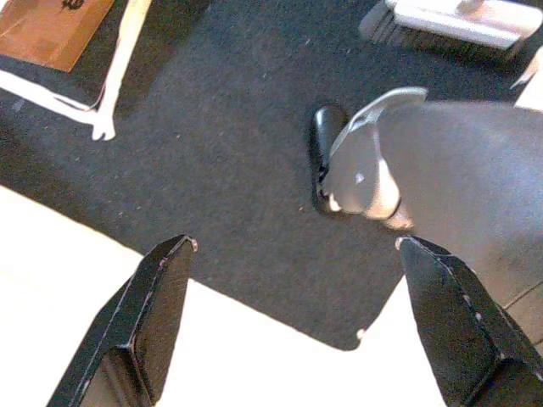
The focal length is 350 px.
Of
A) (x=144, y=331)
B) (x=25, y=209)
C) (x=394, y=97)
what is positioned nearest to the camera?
(x=144, y=331)

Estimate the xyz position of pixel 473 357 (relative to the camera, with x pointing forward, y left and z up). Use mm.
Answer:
(71, -41, -33)

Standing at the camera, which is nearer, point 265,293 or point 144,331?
point 144,331

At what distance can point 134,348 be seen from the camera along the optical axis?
0.216 ft

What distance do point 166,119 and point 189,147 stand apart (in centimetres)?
6.1

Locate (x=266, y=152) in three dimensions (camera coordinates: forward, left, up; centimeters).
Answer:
(60.6, 1.3, 8.4)

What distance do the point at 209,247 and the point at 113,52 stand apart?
0.375 m

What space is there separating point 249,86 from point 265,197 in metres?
0.195

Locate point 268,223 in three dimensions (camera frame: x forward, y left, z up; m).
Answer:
(0.636, 0.011, -0.042)

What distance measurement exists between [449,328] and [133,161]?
622mm

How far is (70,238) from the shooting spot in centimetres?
66.8

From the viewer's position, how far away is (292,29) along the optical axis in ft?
1.840

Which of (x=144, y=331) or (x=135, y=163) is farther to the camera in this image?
(x=135, y=163)

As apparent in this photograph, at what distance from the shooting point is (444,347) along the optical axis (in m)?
0.083

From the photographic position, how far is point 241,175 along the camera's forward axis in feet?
2.027

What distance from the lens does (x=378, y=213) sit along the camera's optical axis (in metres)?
0.250

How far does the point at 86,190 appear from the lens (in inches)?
25.12

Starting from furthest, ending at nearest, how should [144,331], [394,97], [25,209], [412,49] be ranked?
[25,209] > [412,49] > [394,97] > [144,331]

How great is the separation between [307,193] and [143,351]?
1.825ft

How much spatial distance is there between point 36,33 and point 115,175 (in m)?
0.244

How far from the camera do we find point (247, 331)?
0.705 metres

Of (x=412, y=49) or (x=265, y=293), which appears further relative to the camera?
(x=265, y=293)

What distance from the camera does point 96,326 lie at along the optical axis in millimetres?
68
